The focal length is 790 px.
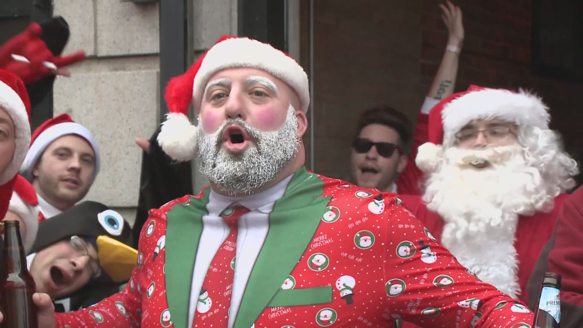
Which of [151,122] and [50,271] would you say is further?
[151,122]

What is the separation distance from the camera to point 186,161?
14.1 ft

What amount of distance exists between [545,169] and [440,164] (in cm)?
54

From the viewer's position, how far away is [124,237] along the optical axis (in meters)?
3.77

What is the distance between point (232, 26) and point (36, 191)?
4.81 feet

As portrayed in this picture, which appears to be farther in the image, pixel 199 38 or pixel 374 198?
pixel 199 38

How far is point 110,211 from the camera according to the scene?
385 cm

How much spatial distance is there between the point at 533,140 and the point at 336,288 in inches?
74.8

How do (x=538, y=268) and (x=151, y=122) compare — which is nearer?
(x=538, y=268)

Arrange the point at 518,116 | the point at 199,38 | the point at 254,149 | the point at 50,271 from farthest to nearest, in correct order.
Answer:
the point at 199,38 → the point at 518,116 → the point at 50,271 → the point at 254,149

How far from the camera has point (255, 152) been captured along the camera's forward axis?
9.27 ft

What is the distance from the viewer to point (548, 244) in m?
2.94

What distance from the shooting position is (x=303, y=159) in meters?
3.07

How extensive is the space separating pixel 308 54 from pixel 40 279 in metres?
2.73

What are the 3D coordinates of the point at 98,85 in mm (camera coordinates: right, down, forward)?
(-1217, -497, 4988)

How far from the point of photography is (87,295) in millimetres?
3541

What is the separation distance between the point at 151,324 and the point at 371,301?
0.75 meters

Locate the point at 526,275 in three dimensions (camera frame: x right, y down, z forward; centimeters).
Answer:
(104, 49, 351)

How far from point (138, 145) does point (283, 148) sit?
198 centimetres

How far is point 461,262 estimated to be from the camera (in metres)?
3.79

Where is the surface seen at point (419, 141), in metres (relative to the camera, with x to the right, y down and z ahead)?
(0.82, -0.15, 5.08)

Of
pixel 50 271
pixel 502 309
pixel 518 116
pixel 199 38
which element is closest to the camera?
pixel 502 309

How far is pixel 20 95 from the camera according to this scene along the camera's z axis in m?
2.84
